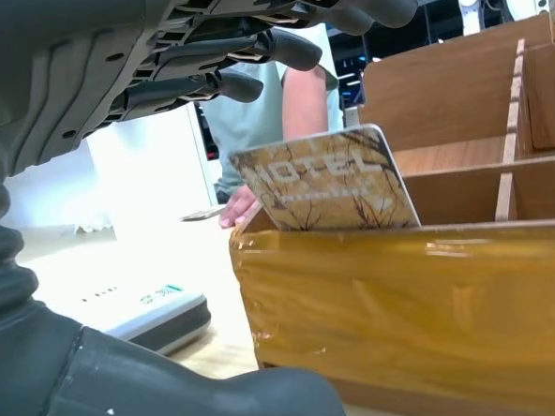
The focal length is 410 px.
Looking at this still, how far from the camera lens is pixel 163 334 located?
0.215m

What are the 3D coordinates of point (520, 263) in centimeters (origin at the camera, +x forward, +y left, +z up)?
(9.4, -6.0, -1.4)

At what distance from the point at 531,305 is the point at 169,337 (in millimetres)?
175

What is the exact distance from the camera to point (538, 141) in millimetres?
183

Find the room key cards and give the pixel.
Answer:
(326, 181)

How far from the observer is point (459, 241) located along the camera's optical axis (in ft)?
0.336

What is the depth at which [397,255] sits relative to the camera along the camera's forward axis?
11.3cm

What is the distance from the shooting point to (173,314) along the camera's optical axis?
219 mm

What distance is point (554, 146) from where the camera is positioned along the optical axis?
0.593 feet

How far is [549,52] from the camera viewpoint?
170 millimetres

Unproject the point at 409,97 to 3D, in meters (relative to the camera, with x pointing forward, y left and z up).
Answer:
(0.231, -0.077, 0.064)

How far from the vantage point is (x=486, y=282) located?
100mm
